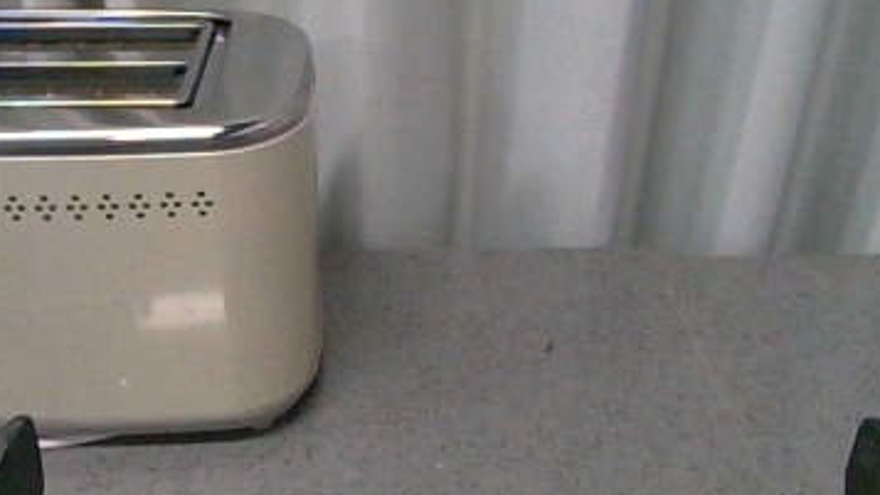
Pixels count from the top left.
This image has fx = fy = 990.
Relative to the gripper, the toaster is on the left.
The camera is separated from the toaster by 43.2 centimeters.
